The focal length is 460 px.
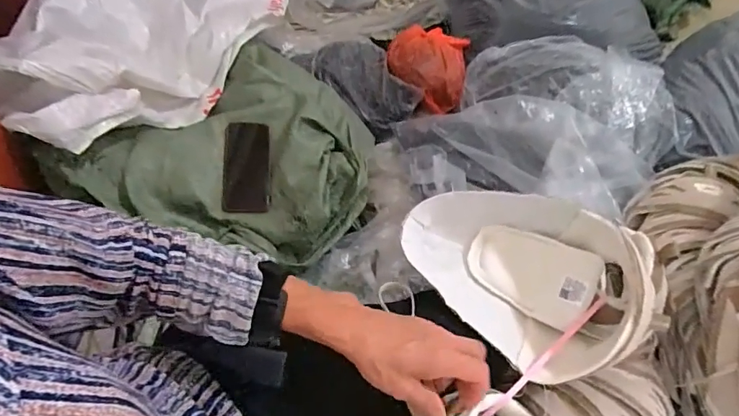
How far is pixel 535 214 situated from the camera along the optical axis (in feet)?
1.556

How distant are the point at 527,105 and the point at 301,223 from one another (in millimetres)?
475

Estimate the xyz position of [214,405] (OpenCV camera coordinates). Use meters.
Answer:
(-0.135, 0.173, 0.404)

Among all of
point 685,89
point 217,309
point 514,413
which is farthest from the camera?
point 685,89

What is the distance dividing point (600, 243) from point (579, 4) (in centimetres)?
84.1

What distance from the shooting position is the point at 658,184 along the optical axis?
2.454ft

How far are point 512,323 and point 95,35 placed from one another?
88.4 cm

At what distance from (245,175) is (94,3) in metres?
0.430

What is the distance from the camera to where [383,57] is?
1048mm

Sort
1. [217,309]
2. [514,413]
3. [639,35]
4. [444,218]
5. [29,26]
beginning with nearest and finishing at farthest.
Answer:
1. [217,309]
2. [514,413]
3. [444,218]
4. [29,26]
5. [639,35]

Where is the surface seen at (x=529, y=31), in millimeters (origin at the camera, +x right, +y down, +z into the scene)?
(359, -396, 1037)

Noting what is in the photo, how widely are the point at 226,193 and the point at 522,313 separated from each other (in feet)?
1.791

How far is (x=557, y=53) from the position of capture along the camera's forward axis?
1.012 metres

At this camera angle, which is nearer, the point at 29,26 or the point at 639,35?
the point at 29,26

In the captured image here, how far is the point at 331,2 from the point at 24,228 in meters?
1.133

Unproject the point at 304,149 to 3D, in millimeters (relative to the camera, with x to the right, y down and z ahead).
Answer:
(-114, -103, 809)

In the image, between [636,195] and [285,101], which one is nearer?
[636,195]

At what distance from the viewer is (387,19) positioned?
1.224 meters

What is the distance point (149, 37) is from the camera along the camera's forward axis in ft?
2.967

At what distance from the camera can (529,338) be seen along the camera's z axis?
1.571 feet

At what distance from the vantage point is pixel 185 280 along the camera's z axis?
0.359 m

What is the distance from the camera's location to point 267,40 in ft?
3.364

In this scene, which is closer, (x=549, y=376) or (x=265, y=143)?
(x=549, y=376)
